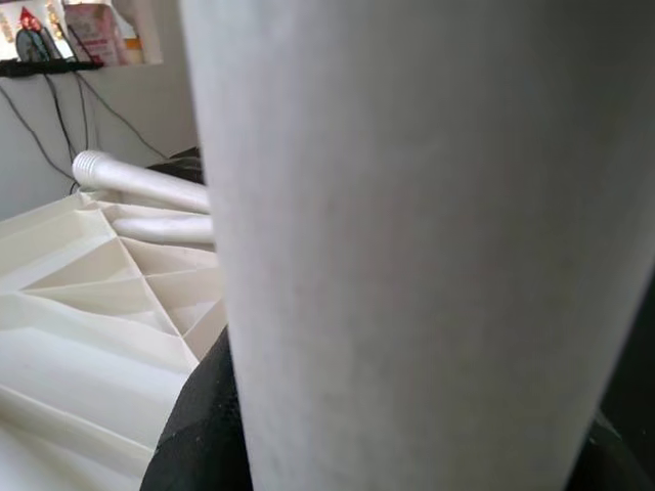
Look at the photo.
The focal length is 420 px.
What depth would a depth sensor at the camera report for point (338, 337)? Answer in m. 0.054 m
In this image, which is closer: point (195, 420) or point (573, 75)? point (573, 75)
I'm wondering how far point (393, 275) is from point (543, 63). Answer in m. 0.027 m
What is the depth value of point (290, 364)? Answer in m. 0.058 m
